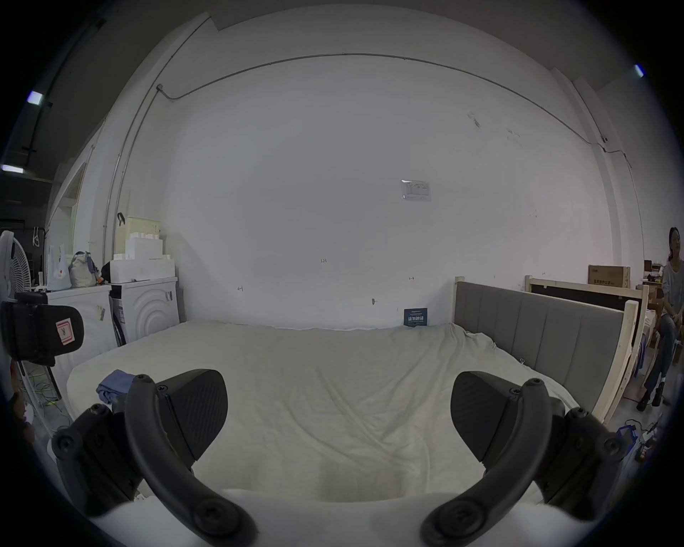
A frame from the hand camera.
### How much further from the lens than the cream bedsheet located at (333, 388) is point (510, 203)? Use a full sentence.
With the cream bedsheet located at (333, 388) set to zero depth, point (510, 203) sits at 2.2ft.

### What distance separates point (464, 154) from the camera? Use a full sentence.
Looking through the camera, point (464, 154) is about 4.2ft away.

### For this image, determine the depth of point (499, 182). Use a full sentence.
The camera is separated from point (499, 182) by 4.2ft.

### Tell me how far into the scene point (365, 285) sits, measured from the camera. Use a full sentence.
Seen from the camera, point (365, 285) lies at a depth of 4.5ft.

### I want to know how far point (220, 244) is from the camera. Use a full sentence.
By my estimate, point (220, 244) is 4.6ft from the camera.

### Under 9ft from the camera, point (336, 173)?
yes

